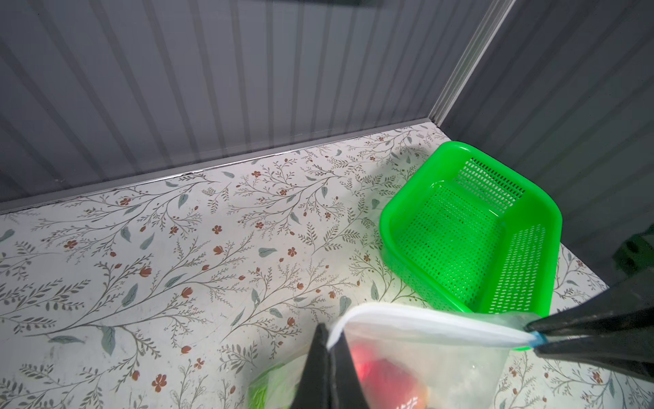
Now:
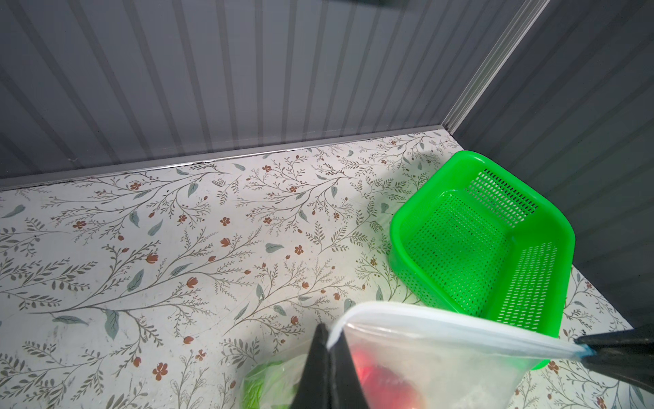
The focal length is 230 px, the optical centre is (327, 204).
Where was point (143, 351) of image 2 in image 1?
[141, 365]
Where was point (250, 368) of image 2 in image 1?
[249, 372]
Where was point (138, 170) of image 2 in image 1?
[127, 185]
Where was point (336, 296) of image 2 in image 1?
[331, 294]
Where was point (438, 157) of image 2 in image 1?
[426, 150]
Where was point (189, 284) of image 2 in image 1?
[184, 294]
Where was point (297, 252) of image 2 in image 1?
[291, 254]
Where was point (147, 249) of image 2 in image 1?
[140, 263]
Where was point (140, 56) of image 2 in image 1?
[120, 72]
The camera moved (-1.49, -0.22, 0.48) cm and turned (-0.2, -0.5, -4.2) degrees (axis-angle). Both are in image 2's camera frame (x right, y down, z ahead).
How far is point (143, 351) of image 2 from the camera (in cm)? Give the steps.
Match in image 1: (141, 365)
Lens distortion: small, but non-square pixels can throw off triangulation
Estimated depth ≈ 29.4 cm
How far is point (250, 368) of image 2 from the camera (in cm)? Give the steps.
Match in image 1: (249, 372)
Lens distortion: small, but non-square pixels can throw off triangulation
Estimated depth ≈ 30.8 cm
